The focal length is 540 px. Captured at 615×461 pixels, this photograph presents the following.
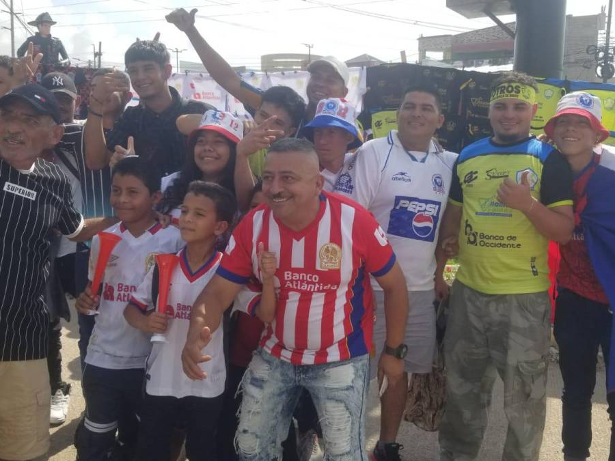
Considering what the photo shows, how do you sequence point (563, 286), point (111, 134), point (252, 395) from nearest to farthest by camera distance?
1. point (252, 395)
2. point (563, 286)
3. point (111, 134)

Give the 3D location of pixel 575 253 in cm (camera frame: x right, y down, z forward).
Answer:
(147, 13, 293)

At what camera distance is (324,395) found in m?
2.46

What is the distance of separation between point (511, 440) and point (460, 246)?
108 cm

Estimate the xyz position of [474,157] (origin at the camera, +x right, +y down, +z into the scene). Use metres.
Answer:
(0.93, -0.41, 3.00)

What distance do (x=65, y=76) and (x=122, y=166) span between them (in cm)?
169

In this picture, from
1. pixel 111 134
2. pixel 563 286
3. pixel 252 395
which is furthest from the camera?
pixel 111 134

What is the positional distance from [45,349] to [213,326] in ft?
3.18

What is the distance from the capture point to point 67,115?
12.9 feet

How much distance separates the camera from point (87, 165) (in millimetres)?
3590

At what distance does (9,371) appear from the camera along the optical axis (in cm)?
267

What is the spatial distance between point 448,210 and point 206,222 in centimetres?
141

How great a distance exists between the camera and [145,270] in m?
2.85

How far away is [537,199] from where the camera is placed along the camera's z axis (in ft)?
9.07

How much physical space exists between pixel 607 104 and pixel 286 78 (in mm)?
4626

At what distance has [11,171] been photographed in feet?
8.66

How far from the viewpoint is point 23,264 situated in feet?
8.71

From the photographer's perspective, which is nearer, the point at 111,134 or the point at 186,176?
the point at 186,176

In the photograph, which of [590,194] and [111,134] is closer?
[590,194]

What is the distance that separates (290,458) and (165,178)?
1.75 meters

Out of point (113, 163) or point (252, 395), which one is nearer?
point (252, 395)

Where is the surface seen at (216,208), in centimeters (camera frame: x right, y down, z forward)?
(-46, -11, 274)

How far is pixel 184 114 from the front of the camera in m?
3.64
